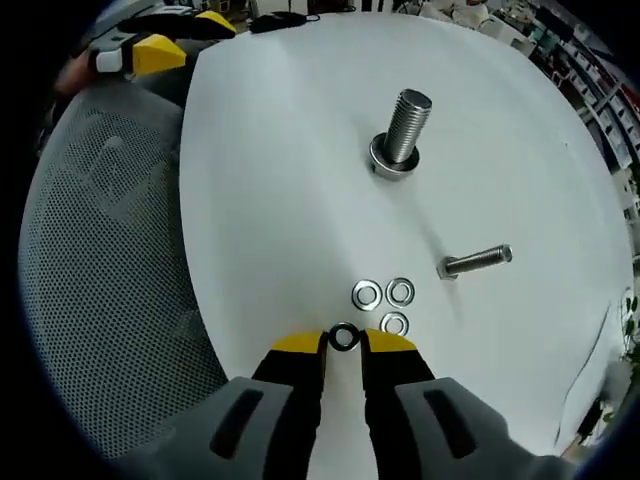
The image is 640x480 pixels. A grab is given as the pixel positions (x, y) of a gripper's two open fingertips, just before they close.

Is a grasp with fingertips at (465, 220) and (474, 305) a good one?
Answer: Yes

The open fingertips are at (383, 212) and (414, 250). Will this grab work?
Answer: No

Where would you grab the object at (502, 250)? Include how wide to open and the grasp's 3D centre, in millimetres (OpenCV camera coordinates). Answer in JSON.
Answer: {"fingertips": [[465, 237], [478, 286]], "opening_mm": 30, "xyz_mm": [79, 14, 102]}

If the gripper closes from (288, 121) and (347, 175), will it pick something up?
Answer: No

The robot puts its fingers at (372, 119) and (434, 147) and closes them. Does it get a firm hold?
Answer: Yes

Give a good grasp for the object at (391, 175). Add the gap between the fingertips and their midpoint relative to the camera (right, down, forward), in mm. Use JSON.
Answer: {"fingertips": [[373, 121], [431, 148]], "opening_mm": 40, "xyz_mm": [43, -65, 116]}

